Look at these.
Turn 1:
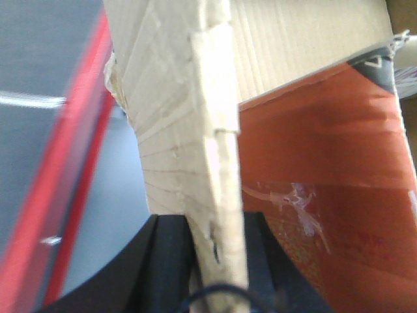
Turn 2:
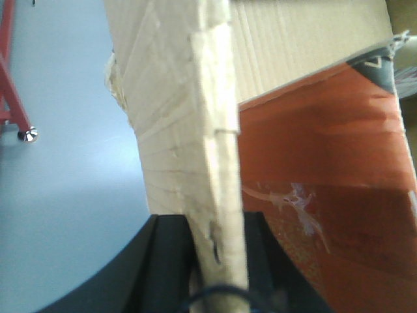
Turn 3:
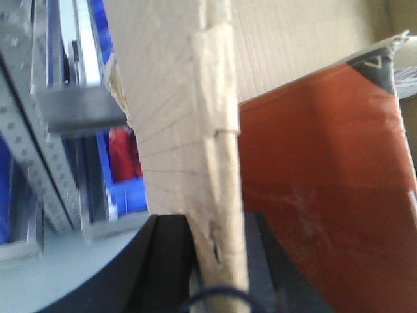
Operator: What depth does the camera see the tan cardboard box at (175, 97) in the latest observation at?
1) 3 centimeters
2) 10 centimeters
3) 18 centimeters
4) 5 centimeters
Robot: 2
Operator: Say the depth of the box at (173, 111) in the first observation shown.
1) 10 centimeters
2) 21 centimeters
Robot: 1
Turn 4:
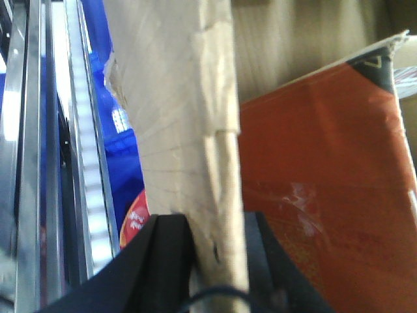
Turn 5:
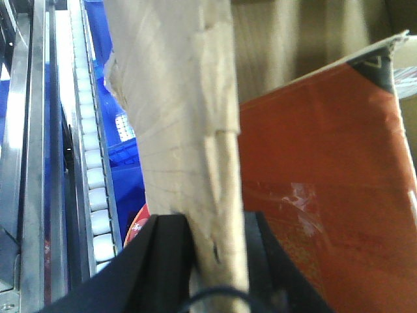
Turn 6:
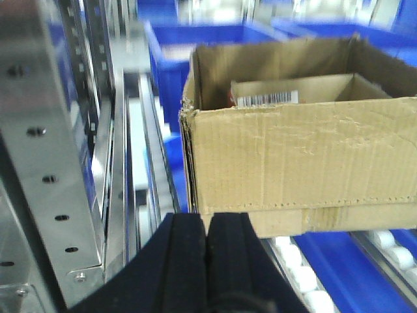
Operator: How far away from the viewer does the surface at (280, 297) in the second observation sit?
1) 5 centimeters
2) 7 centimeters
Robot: 2
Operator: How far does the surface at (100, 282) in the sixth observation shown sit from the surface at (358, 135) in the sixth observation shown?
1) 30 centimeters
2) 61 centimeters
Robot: 1
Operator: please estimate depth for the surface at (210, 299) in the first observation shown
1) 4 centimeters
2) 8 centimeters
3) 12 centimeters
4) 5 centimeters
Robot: 2
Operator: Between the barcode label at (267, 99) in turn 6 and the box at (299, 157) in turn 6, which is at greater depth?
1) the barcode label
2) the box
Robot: 1
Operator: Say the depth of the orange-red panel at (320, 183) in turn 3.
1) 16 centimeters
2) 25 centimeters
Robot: 1
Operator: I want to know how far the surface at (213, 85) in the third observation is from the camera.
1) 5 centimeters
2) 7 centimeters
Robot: 2
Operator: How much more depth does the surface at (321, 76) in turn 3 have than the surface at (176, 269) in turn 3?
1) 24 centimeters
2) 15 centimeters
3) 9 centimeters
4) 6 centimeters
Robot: 4
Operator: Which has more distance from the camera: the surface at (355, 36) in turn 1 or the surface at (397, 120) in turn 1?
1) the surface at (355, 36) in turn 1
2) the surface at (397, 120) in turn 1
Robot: 1
